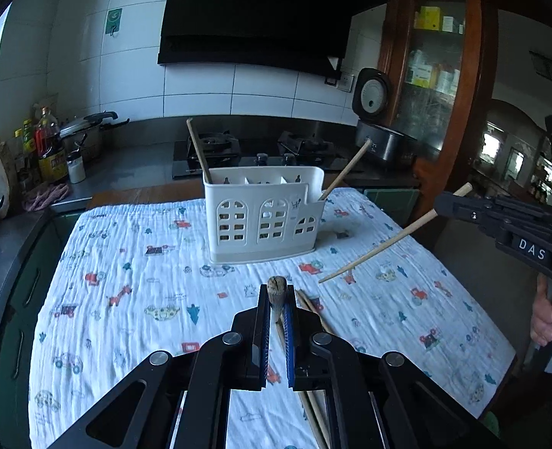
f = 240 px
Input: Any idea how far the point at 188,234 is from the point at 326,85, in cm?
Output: 113.9
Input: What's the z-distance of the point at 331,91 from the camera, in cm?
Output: 115.3
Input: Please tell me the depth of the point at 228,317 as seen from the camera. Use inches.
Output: 11.6
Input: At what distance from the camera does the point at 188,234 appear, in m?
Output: 0.433
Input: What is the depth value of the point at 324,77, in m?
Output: 1.089
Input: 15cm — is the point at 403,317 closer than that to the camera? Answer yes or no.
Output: No.
